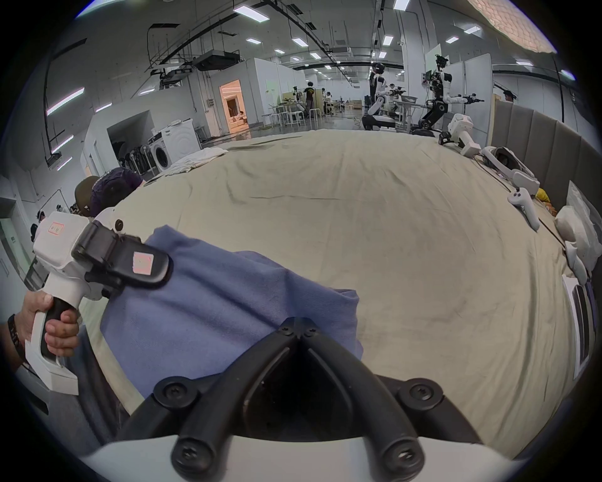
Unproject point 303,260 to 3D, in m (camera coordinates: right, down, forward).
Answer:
(0.002, 0.020, 0.183)

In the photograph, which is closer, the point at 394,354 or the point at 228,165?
the point at 394,354

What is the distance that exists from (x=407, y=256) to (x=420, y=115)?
4.383 meters

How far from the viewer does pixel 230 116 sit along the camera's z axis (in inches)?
226.24

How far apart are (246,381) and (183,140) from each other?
2.911m

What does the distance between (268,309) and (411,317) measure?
0.116 meters

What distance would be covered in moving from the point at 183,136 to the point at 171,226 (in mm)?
2616

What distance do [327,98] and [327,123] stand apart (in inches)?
72.97

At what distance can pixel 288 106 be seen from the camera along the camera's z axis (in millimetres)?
4792

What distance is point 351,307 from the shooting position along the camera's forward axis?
11.0cm

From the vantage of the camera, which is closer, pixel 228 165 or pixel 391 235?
pixel 391 235

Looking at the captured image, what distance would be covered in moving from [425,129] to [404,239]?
262.9 cm

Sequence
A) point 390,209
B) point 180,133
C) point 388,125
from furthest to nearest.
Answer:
1. point 388,125
2. point 180,133
3. point 390,209

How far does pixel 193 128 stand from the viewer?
78.46 inches

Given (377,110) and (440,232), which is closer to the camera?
(440,232)

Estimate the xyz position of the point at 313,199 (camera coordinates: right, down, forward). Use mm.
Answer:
(19, -64, 270)

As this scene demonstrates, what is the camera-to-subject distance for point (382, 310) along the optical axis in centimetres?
13.2

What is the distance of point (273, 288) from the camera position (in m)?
0.119

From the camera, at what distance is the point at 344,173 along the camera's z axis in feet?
1.099

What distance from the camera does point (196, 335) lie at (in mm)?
103

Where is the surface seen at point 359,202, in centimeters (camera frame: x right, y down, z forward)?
(8.7, -5.7, 25.1)

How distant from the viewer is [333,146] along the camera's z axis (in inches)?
20.00

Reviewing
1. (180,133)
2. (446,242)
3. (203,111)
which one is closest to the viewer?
(446,242)
